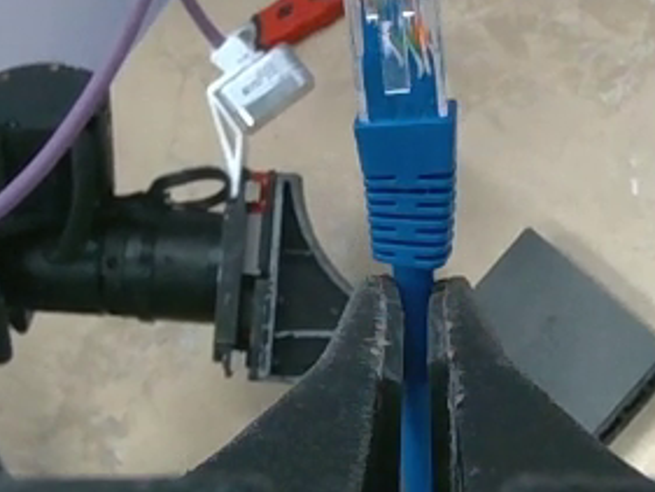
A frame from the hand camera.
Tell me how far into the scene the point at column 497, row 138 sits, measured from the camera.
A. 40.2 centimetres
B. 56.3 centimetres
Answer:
B. 56.3 centimetres
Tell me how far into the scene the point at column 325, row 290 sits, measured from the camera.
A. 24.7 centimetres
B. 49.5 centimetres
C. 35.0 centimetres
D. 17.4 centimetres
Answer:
B. 49.5 centimetres
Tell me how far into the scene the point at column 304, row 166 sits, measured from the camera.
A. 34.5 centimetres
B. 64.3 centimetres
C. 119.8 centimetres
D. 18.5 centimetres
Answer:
B. 64.3 centimetres
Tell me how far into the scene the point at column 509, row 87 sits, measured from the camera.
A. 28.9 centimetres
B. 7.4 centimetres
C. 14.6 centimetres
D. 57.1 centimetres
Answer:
D. 57.1 centimetres
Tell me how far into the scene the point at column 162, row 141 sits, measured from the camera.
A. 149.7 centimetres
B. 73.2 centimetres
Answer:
B. 73.2 centimetres
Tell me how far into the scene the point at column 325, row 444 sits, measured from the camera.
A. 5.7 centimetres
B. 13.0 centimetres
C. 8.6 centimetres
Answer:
C. 8.6 centimetres
